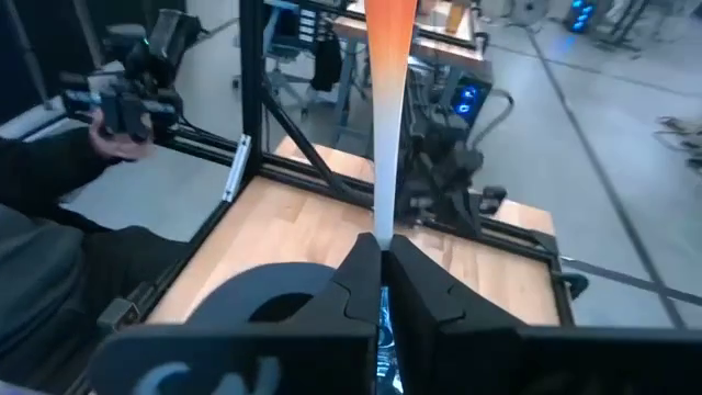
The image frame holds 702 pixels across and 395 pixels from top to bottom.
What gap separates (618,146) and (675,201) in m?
0.538

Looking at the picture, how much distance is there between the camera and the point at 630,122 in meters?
2.807

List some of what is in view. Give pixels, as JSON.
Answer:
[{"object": "orange utensil", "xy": [387, 100]}]

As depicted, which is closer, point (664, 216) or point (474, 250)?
point (474, 250)

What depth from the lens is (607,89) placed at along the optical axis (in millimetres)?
3188

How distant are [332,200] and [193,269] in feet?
1.106

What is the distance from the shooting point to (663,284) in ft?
5.522

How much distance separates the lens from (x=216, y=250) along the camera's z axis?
2.315 feet

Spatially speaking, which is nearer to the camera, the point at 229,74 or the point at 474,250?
the point at 474,250

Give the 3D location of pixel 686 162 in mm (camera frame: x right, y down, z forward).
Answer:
(2378, -217, 2481)

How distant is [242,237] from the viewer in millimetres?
738

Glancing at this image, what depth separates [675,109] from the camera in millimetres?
3048

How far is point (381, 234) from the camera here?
0.101 m

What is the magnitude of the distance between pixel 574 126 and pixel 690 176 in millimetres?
774

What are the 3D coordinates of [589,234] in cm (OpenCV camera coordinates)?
(127.2, 21.6, 186.6)

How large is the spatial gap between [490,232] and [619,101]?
10.157 ft

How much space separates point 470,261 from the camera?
2.524 feet

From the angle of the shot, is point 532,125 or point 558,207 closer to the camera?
point 558,207
